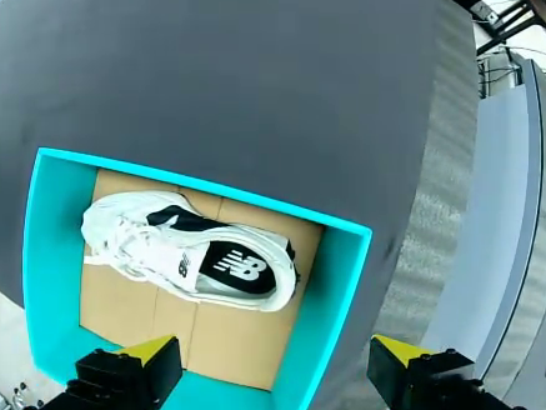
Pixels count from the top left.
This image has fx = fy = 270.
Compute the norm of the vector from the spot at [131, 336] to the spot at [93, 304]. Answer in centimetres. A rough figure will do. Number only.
9
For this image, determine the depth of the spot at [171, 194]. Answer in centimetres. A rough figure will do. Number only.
33
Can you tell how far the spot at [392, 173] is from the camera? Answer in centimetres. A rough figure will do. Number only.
37
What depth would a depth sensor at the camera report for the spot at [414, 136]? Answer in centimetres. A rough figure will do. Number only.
38
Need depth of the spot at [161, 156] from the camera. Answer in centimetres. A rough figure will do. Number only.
35
